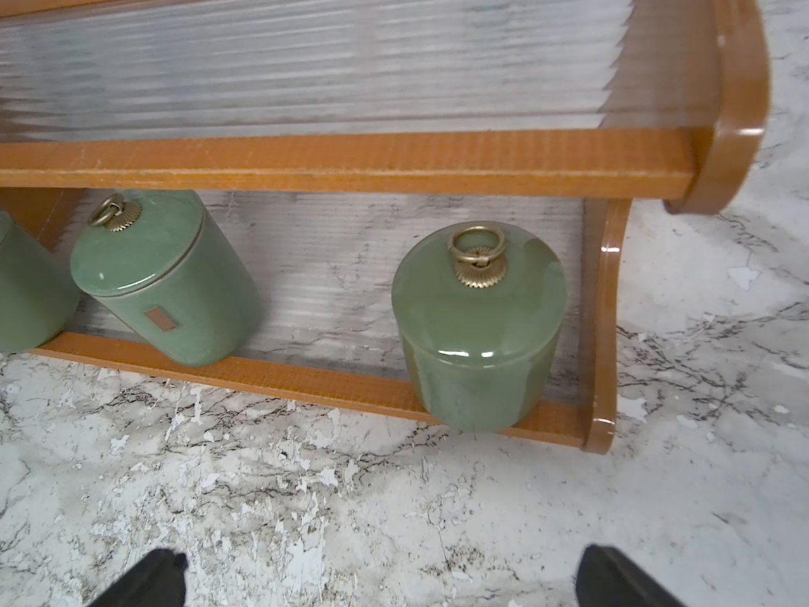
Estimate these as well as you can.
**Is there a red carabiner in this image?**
Nope

**Where in the image can you see a shelf?**
column 286, row 159

